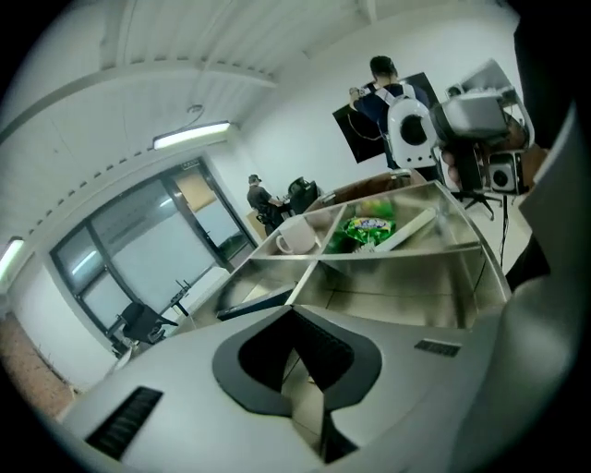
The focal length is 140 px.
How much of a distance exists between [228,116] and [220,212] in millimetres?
2066

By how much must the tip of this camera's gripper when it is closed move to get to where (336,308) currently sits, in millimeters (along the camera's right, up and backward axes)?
(61, -69, -100)

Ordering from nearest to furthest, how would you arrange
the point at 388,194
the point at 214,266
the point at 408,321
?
the point at 408,321 → the point at 388,194 → the point at 214,266

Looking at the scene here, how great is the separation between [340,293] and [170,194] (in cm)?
314.9

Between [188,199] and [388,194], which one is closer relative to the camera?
[388,194]

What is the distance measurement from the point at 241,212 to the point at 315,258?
2974 mm

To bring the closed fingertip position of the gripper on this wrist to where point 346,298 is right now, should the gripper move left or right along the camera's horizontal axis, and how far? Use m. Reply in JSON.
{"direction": "right", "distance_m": 0.079}

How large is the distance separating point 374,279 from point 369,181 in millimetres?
584

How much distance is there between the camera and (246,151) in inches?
113.69

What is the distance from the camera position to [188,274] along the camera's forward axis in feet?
7.136

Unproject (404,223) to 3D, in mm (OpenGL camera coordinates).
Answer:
(285, 29, -306)

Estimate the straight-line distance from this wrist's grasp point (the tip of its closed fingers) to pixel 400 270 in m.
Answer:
0.137

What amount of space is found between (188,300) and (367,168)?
139.09 inches

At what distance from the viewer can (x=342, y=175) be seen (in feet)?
7.743

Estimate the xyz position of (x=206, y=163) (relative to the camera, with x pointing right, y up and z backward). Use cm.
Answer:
(-194.5, 154.5, -256.8)

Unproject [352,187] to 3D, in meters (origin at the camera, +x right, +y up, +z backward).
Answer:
(0.294, 0.238, -0.667)

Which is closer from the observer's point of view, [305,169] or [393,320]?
[393,320]

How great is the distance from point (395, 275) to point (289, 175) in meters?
3.032

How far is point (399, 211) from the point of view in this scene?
1.058 ft

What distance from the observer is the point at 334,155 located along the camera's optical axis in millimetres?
2216

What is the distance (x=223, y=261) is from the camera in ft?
8.661

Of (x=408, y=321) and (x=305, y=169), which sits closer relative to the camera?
(x=408, y=321)

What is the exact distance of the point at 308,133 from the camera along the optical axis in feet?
7.183

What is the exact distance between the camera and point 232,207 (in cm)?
291.7

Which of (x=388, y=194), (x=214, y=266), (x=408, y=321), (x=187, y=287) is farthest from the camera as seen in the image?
(x=214, y=266)

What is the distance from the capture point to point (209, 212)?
8.445 feet

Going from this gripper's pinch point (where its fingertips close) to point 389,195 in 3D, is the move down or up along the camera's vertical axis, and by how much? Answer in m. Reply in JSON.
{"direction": "up", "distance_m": 0.156}
